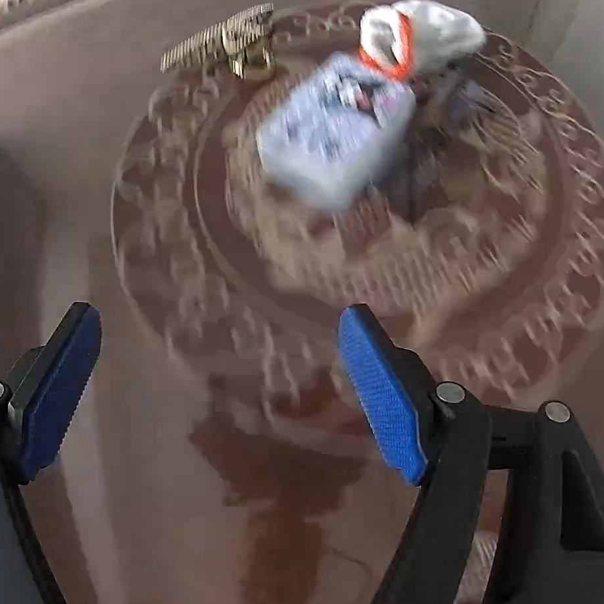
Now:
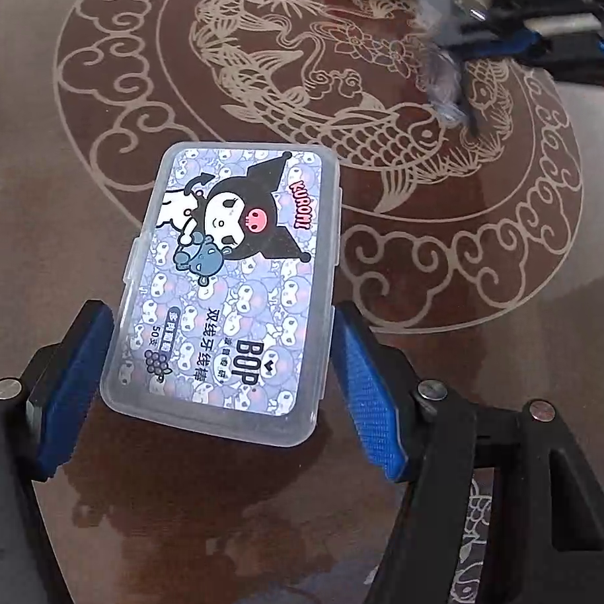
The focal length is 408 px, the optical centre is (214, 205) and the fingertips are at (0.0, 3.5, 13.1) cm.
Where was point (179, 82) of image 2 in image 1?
[225, 251]
